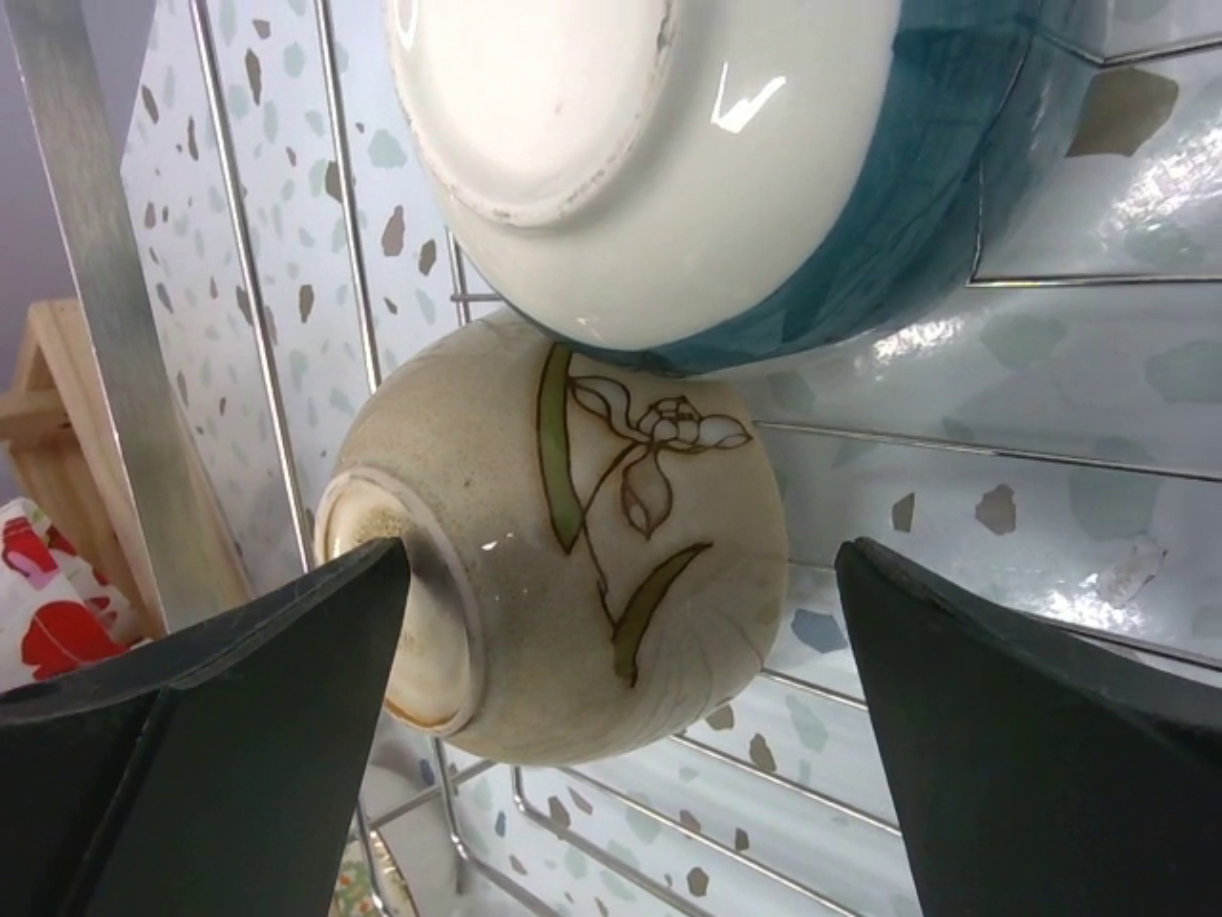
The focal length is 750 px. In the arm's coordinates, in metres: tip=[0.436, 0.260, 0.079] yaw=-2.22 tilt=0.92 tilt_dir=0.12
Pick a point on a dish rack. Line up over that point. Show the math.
Dish rack: at (65, 94)
Spot straight below the gripper: (619, 560)
Error right in the picture ≈ -0.107 m
Error up in the picture ≈ 0.092 m
Picture right, in the arm's axes = (cos(yaw), sin(yaw)) = (cos(-2.22), sin(-2.22)) = (-0.605, -0.797)
Picture up, in the arm's axes = (-sin(yaw), cos(yaw)) = (0.797, -0.605)
Move = error right * picture right + error up * picture up = -0.107 * (-0.605, -0.797) + 0.092 * (0.797, -0.605) = (0.138, 0.030) m
Target = tip + move = (0.436, 0.260) + (0.138, 0.030) = (0.574, 0.290) m
Distance to move = sqrt(0.138^2 + 0.030^2) = 0.141 m
Lined up before the move (within 0.02 m)? 0.141 >= 0.02, so no
